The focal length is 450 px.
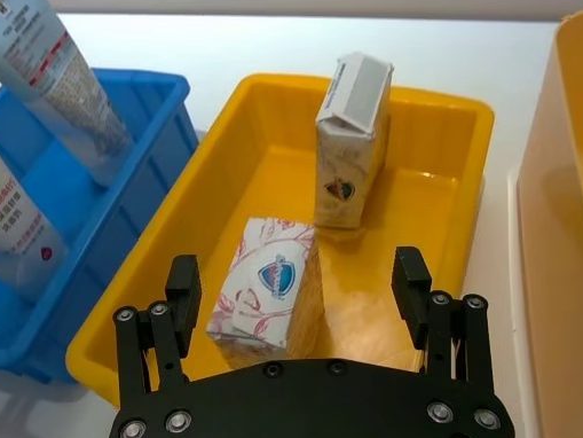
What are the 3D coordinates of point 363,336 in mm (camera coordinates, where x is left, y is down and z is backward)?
(-45, 74, -283)

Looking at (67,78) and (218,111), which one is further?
(218,111)

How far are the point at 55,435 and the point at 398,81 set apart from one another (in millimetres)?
390

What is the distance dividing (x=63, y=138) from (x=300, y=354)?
0.241 metres

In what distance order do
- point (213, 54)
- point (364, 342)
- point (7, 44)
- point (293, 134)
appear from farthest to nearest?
1. point (213, 54)
2. point (293, 134)
3. point (364, 342)
4. point (7, 44)

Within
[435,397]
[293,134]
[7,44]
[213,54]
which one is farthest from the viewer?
[213,54]

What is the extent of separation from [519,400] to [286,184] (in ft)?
0.711

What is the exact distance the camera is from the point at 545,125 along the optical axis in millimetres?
256

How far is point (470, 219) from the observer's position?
0.248 metres

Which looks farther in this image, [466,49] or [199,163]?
[466,49]

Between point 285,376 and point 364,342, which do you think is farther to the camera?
point 364,342

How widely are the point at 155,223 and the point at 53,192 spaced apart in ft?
0.594

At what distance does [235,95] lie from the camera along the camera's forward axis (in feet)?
1.115

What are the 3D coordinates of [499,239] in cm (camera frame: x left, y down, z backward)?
(-14.5, 1.4, -31.7)

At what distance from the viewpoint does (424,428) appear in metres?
0.105

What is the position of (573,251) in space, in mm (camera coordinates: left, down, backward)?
(-123, 14, -198)

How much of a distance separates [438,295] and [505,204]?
20.5cm

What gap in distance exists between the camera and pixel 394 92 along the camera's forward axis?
12.14 inches

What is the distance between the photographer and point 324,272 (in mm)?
313

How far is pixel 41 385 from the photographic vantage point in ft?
0.972

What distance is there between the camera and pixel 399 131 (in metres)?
0.324

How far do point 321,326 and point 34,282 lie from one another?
19.7cm

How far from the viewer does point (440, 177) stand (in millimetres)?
341
